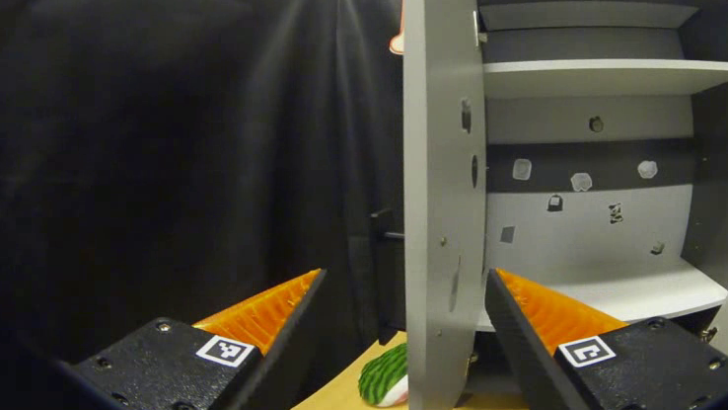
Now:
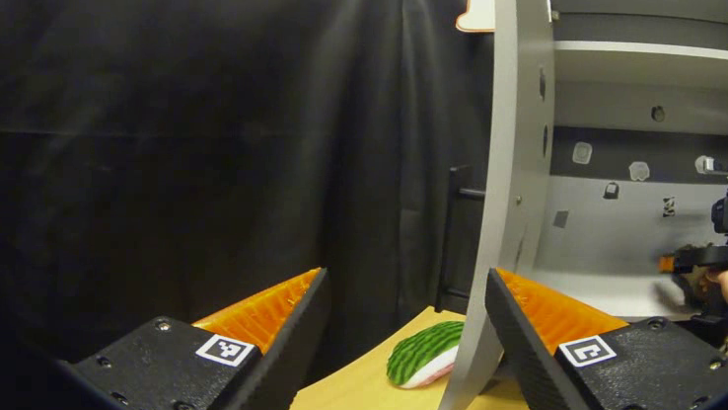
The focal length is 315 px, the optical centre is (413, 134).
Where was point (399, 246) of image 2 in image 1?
[350, 271]
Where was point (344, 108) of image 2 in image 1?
[280, 138]
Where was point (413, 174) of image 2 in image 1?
[356, 199]
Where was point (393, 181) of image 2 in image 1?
[336, 207]
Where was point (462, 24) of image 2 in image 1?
[395, 46]
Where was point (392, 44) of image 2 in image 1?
[325, 70]
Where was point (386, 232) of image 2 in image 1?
[335, 259]
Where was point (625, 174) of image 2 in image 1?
[568, 186]
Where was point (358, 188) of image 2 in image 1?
[301, 217]
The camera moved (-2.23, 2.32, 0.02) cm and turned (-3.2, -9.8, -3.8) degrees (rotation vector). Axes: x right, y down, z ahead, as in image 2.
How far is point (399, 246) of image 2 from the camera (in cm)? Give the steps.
Same point in image 1: (350, 271)
Lens distortion: too large to triangulate
Estimated depth ≈ 83.4 cm
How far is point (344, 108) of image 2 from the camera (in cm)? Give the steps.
Same point in image 1: (280, 138)
Lens distortion: too large to triangulate
Estimated depth ≈ 68.1 cm
